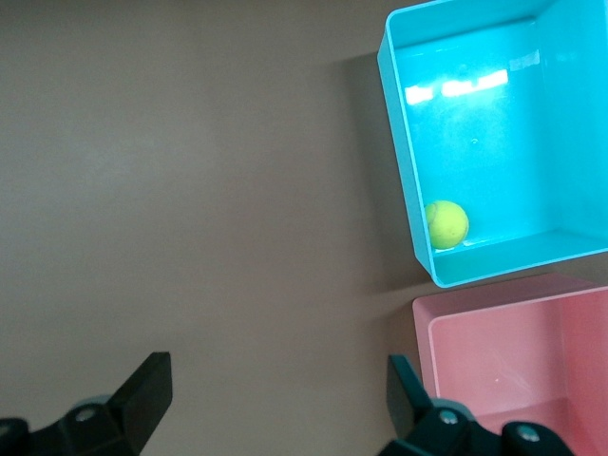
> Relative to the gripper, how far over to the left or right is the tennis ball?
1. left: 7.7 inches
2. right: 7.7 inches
2
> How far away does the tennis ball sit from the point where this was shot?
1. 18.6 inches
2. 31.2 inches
1
